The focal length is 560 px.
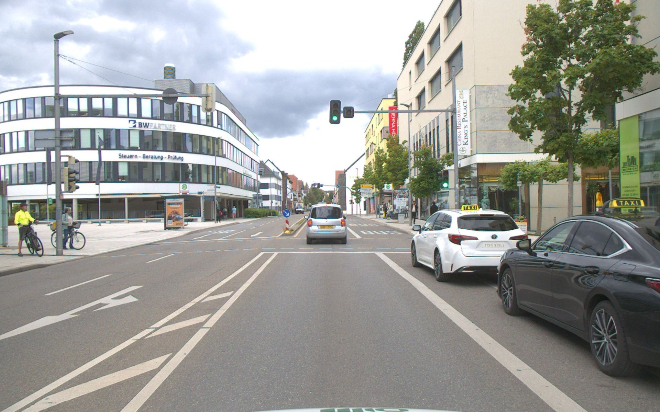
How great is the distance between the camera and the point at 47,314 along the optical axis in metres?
8.29

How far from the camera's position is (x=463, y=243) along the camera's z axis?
1067 centimetres

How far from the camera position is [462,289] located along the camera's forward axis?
1027cm

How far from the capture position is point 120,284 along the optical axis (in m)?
11.6

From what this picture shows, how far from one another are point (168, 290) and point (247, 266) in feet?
13.3

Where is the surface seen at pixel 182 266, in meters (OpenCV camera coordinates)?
(-4.14, 1.65, 14.98)

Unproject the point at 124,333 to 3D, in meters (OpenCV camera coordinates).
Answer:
(-2.54, 1.51, 6.69)

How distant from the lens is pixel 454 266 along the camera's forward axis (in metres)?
10.9

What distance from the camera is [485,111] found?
31292mm

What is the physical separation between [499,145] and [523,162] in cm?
163

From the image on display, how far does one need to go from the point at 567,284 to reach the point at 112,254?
62.8 feet

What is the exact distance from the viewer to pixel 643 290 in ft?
15.5

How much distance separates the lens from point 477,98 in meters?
31.3

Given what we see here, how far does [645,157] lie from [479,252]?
728 cm

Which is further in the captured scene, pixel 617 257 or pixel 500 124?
pixel 500 124

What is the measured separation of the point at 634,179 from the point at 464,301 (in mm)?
9257

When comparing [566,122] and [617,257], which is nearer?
[617,257]

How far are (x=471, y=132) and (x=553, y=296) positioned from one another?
26.8 metres

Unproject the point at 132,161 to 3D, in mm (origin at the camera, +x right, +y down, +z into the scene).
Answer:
(-24222, -4734, 66133)

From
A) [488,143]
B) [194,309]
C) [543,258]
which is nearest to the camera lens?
[543,258]

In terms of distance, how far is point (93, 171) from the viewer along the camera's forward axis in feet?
213

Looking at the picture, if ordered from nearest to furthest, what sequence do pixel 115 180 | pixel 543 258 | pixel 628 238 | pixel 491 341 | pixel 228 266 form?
pixel 628 238, pixel 491 341, pixel 543 258, pixel 228 266, pixel 115 180
